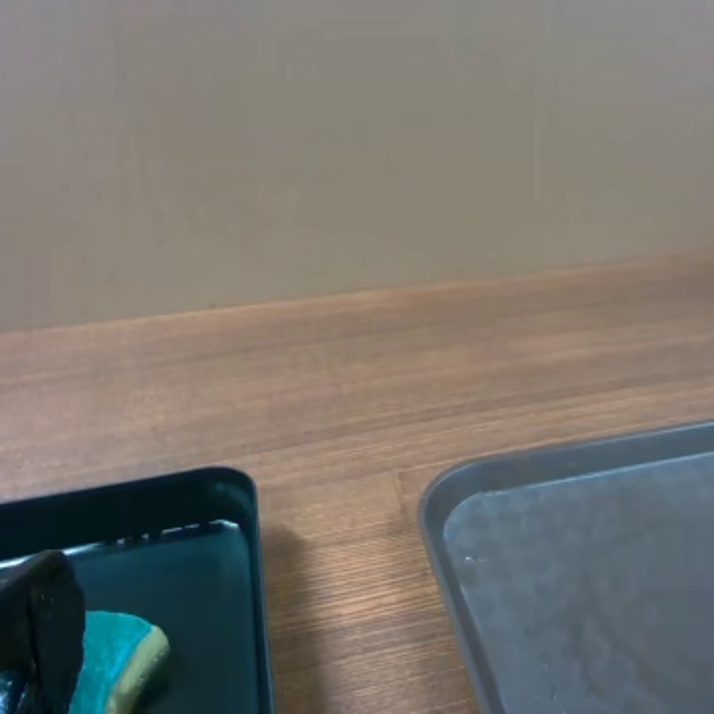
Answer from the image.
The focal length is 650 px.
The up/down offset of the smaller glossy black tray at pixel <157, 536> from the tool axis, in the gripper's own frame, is 16 centimetres down.
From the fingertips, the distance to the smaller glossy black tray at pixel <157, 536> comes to 28 centimetres.
